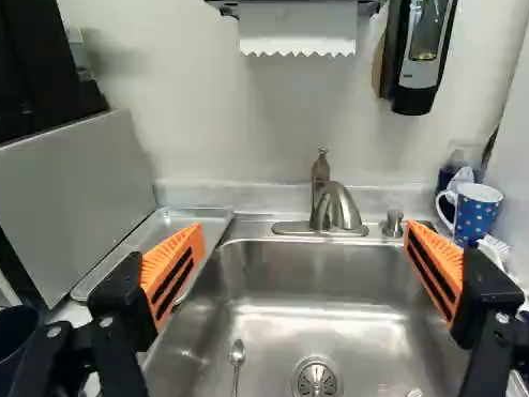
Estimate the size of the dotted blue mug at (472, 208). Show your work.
Physical size: about 12.8 cm
Edge pixels: (458, 185), (487, 231)
Apparent size = sqrt((487 - 458)^2 + (231 - 185)^2) = 54 px
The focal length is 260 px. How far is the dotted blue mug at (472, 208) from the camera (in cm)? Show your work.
Distance from the camera = focal length * physical size / apparent size = 260 * 12.8 / 54 = 61.6 cm
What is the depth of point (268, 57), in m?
0.630
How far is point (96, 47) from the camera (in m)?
0.639
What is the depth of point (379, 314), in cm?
68.0
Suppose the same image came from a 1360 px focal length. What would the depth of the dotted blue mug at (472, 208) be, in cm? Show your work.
Distance from the camera = focal length * physical size / apparent size = 1360 * 12.8 / 54 = 322.4 cm
